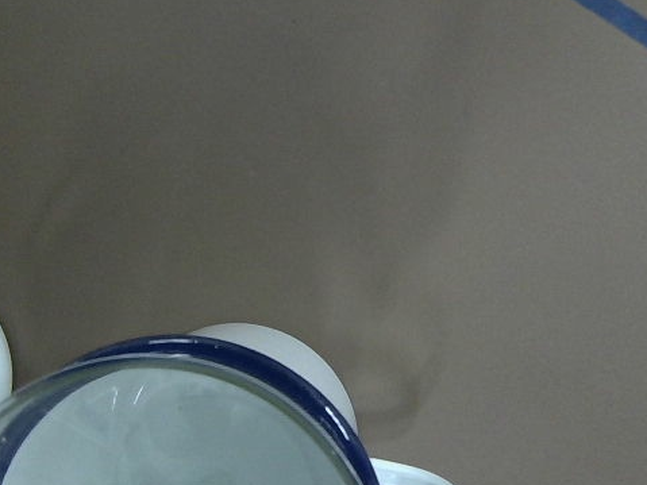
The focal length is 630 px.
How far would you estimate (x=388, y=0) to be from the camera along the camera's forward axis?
0.259 meters

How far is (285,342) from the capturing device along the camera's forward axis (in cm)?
25.2

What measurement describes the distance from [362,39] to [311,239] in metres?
0.084

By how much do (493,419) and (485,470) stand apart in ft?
0.070

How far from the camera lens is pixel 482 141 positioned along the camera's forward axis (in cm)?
25.6

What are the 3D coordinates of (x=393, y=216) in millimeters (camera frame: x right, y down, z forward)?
(29, -10, 257)

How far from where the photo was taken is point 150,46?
26.3 centimetres

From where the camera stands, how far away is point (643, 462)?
0.824 ft

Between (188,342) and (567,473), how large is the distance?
175 millimetres

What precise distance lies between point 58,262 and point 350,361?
0.127m

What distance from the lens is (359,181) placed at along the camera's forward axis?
0.258 metres

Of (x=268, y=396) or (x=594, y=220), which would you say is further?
(x=594, y=220)

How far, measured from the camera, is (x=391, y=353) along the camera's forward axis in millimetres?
256

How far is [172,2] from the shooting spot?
10.36 inches

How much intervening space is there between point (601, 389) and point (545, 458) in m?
0.036

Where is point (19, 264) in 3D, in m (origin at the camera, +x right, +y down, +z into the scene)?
(-0.126, 0.009, 0.263)

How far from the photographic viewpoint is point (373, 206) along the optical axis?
10.14 inches

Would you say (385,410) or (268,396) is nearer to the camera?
(268,396)

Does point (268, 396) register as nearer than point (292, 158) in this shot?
Yes

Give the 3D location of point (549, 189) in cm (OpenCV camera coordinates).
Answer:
(9.2, -2.1, 25.5)

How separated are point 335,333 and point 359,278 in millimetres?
24
